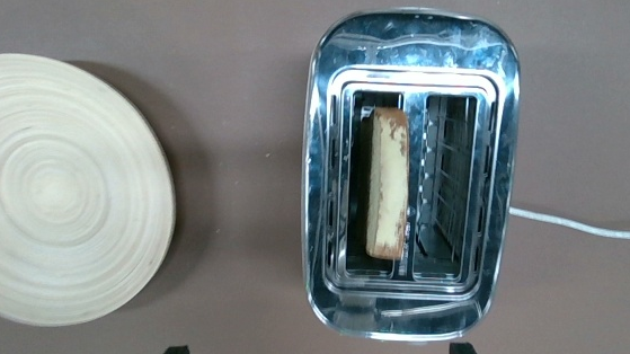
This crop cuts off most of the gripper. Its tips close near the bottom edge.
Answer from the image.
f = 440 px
Prompt: how far r the fingers from the plate @ <80, 191>
A rough figure will do.
Response: Around 449 millimeters, I'd say.

